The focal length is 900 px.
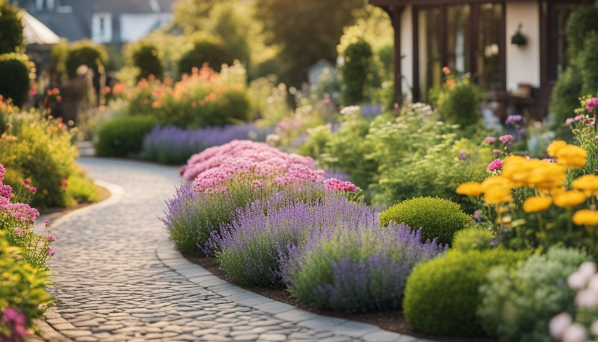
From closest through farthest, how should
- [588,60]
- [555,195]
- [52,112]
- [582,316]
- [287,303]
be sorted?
1. [582,316]
2. [555,195]
3. [287,303]
4. [588,60]
5. [52,112]

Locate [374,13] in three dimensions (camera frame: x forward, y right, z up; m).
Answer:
(37.47, 3.14, 6.59)

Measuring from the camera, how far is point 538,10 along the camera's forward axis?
56.2 feet

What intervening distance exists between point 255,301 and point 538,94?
37.7ft

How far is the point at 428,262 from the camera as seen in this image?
244 inches

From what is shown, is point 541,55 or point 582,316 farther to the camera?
point 541,55

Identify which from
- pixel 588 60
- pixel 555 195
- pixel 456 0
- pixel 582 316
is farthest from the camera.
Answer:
pixel 456 0

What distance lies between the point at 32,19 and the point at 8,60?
63.1 feet

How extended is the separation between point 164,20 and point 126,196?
1873 inches

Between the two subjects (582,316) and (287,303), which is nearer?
(582,316)

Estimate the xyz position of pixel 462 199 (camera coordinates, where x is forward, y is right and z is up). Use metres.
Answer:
(10.01, 1.83, -0.32)

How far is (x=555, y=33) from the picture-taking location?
1711cm

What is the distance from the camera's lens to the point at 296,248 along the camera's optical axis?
7496mm

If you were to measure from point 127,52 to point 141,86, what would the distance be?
63.4ft

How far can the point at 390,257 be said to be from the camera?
22.1 ft

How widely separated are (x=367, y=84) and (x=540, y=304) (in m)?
16.6

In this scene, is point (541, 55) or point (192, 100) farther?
point (192, 100)

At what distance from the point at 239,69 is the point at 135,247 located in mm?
14721

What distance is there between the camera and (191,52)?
98.4ft

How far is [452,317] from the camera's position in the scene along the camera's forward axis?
5.84m

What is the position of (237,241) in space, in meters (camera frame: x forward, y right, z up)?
(7.90, -0.54, -0.62)

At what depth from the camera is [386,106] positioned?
19.0 metres

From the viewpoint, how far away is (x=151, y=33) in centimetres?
5447
